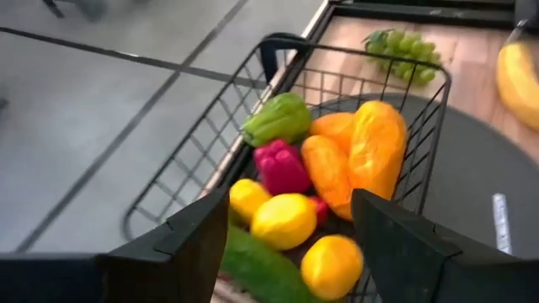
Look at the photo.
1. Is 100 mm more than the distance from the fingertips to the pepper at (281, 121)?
No
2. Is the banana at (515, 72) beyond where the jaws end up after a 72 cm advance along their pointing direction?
No
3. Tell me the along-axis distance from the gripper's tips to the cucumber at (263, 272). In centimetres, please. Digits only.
10.1
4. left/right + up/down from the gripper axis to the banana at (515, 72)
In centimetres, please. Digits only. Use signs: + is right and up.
[+32.8, +3.3]
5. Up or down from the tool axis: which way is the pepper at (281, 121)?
down
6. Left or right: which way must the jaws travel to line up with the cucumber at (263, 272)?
left
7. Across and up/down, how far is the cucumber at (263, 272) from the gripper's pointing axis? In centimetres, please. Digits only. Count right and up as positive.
[-1.8, -13.2]
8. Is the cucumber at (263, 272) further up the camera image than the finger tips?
No
